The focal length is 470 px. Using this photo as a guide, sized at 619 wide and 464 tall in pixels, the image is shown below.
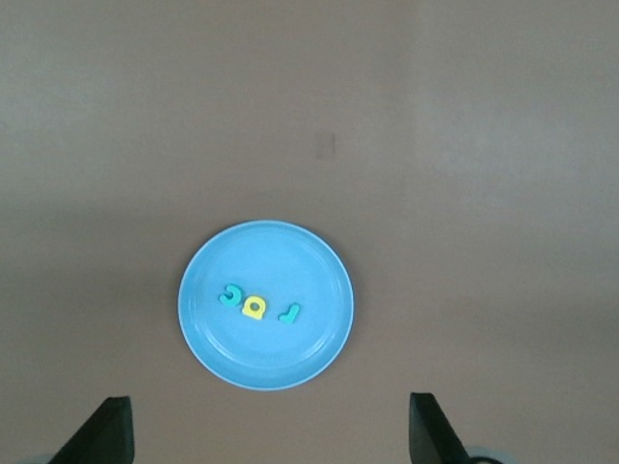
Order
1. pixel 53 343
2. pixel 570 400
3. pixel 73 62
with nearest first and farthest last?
pixel 73 62 < pixel 53 343 < pixel 570 400

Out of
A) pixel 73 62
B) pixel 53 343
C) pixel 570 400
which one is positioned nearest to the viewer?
pixel 73 62

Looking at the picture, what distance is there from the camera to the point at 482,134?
0.539 meters

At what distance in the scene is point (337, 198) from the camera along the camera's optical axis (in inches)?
21.34

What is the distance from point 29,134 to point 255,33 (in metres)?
0.277

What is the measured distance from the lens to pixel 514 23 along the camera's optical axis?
0.523 metres

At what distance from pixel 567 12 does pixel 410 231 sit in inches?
11.88

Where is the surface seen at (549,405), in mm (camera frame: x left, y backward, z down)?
(-301, -589, 218)

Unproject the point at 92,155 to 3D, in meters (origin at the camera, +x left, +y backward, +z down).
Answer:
(0.245, -0.523, -0.087)

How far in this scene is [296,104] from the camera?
0.526 meters

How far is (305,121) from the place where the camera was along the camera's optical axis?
528 mm

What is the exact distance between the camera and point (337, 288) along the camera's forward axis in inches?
21.53

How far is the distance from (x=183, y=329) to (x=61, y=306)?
152 mm

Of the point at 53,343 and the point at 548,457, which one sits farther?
the point at 548,457

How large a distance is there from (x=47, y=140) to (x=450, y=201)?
46.4 centimetres

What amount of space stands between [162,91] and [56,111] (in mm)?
121

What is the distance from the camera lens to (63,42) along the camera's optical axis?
0.505 m

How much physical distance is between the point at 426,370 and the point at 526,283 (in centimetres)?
16.0

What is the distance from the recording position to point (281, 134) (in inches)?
20.85

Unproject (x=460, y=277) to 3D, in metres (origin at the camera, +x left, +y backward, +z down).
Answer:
(-0.179, -0.561, 0.054)

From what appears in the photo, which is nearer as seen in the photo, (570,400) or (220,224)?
(220,224)

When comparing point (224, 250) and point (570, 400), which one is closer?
point (224, 250)

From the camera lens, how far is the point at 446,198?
0.547 meters
